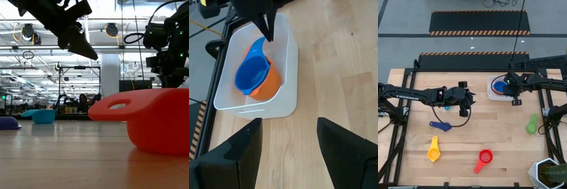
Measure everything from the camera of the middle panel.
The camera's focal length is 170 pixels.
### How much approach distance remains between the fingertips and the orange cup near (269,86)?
8.2 inches

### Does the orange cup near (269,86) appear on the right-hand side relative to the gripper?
no

